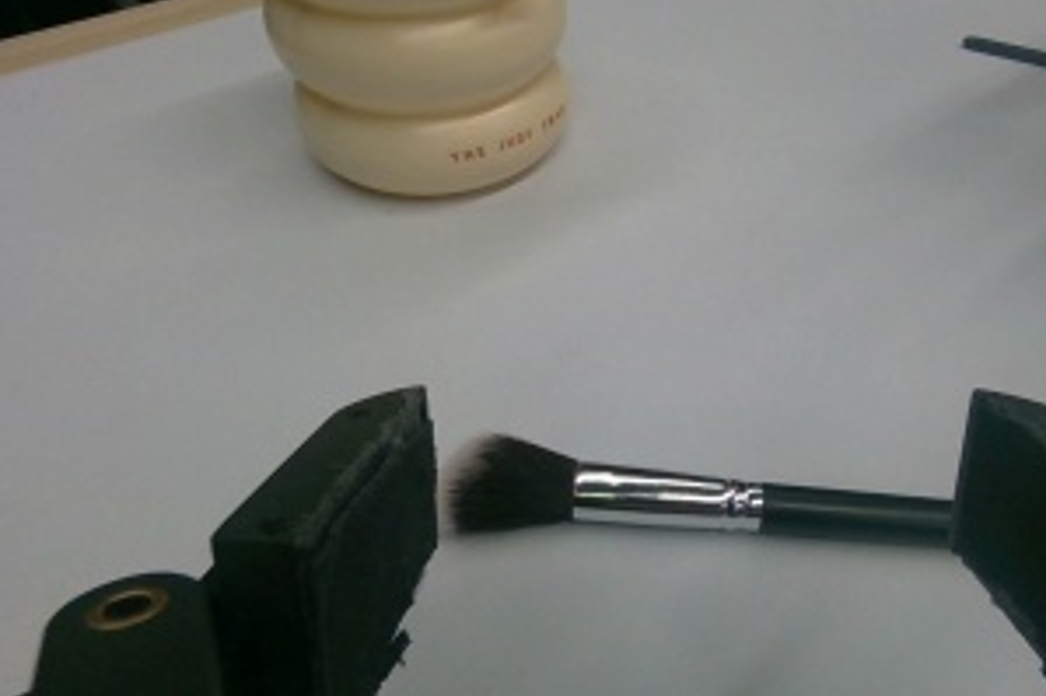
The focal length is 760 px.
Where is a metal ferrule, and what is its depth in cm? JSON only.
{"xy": [620, 494], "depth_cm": 19.1}
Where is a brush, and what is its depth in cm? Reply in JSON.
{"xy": [519, 487], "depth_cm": 18.8}
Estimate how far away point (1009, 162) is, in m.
0.310
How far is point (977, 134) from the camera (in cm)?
32.4
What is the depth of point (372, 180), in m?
0.267
